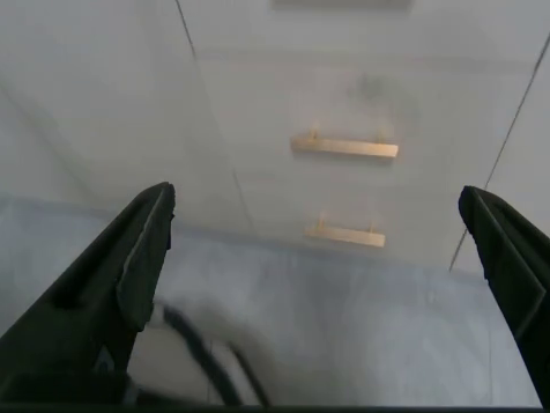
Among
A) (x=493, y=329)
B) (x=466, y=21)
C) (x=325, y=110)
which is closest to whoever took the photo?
(x=466, y=21)

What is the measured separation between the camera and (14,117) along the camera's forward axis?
766 mm

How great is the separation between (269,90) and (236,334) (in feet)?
1.671

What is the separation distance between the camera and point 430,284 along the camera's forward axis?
2.602 feet

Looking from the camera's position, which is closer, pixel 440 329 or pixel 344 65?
pixel 344 65

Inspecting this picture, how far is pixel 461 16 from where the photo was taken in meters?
0.382

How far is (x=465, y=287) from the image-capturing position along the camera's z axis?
0.781 meters

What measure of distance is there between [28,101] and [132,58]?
0.289 metres

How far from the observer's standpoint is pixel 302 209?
75.5 centimetres

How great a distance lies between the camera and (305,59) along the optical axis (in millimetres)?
472

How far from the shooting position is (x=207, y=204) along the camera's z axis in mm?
839

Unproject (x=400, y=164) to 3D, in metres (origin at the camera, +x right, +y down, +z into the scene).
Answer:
(0.194, -0.064, 0.578)

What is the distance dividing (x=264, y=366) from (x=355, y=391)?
0.591ft

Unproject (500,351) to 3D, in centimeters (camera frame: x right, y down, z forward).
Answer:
(42.3, 27.1, 68.9)

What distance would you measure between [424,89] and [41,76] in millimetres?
600

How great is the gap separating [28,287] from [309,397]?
0.746 metres

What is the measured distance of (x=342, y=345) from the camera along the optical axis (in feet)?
2.426

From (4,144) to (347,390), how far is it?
898 millimetres

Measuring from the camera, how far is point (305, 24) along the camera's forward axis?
43.5 cm

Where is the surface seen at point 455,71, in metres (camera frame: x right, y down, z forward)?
(0.211, -0.157, 0.431)

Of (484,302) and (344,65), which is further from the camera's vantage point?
(484,302)

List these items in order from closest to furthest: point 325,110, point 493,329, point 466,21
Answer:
point 466,21 → point 325,110 → point 493,329

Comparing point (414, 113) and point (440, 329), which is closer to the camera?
point (414, 113)
